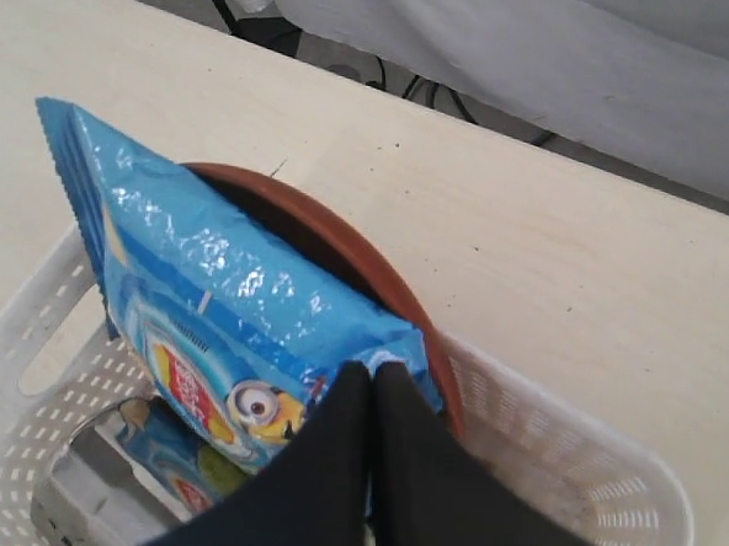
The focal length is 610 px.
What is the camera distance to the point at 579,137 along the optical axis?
855mm

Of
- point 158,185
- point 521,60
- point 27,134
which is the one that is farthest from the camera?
point 521,60

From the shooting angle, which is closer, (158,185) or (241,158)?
(158,185)

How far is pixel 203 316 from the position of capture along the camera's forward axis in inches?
6.07

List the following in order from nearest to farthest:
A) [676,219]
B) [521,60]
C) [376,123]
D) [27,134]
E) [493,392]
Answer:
[493,392], [676,219], [376,123], [27,134], [521,60]

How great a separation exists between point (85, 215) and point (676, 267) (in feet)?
0.728

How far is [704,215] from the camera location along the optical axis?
255 mm

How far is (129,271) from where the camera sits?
16.7 cm

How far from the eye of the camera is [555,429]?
0.185 m

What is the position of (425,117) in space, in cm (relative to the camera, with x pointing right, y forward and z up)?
(3.1, 30.6, 7.9)

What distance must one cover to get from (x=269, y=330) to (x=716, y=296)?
7.40 inches

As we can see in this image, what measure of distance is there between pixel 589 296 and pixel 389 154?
4.60 inches

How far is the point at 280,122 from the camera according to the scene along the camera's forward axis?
32.7 cm

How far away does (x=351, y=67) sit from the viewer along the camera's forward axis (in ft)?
4.040

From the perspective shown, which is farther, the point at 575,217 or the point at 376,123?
the point at 376,123

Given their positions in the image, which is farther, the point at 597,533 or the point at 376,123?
the point at 376,123

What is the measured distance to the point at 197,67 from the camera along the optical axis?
0.355 meters

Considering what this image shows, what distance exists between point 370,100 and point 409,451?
0.261 metres

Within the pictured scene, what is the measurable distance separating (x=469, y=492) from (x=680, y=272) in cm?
21.3

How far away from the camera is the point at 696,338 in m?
0.240

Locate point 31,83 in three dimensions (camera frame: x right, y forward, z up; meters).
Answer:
(-0.213, 0.384, 0.122)

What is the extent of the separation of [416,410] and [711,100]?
0.731m

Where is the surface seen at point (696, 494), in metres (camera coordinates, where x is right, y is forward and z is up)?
(0.119, 0.224, -0.079)
